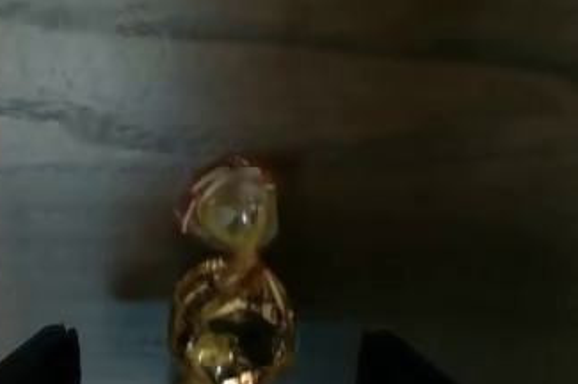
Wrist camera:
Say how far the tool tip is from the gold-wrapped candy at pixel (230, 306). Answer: The separation between the fingertips and the gold-wrapped candy at pixel (230, 306) measures 0.7 cm.
